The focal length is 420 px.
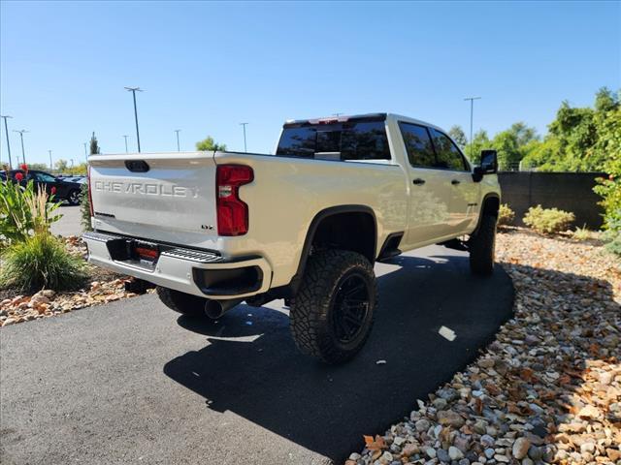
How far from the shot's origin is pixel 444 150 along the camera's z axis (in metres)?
4.98

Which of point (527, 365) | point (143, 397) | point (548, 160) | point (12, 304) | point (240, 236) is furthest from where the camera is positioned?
point (548, 160)

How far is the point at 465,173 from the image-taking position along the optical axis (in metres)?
5.21

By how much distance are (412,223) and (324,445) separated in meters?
2.36

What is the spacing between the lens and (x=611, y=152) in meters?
6.90

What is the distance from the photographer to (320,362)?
3340mm

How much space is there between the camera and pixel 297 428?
2545 millimetres

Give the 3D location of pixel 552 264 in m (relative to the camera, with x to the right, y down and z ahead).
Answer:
(4.00, 0.54, 6.95)

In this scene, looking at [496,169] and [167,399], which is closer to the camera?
[167,399]

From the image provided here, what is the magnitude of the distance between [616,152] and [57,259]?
839cm

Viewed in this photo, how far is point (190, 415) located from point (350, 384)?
1123 millimetres

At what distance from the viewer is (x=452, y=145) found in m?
5.23

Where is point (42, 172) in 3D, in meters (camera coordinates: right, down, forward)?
(-11.82, -2.63, 18.52)

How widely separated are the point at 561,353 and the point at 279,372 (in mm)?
2459

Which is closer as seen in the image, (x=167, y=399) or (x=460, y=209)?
(x=167, y=399)

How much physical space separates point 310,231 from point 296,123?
2.23 meters

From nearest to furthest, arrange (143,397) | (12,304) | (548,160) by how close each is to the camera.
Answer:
(143,397) < (12,304) < (548,160)

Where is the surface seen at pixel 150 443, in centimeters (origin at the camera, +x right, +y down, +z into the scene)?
(-92, 121, 241)

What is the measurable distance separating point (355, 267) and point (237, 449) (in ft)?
4.89

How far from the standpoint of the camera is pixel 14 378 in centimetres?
318

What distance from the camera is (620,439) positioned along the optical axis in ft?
8.06

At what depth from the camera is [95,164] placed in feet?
10.9
